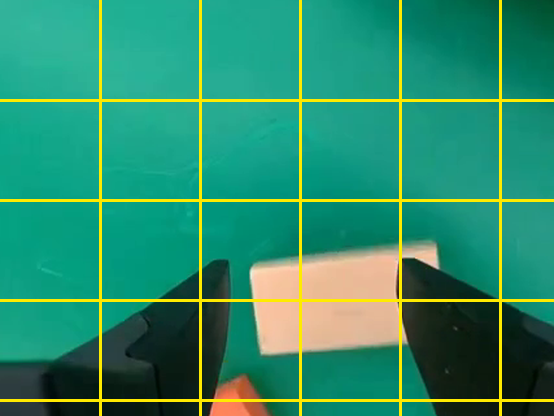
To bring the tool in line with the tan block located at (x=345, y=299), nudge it right.
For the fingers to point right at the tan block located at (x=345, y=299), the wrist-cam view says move down.
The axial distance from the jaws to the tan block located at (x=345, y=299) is 0.7 in.
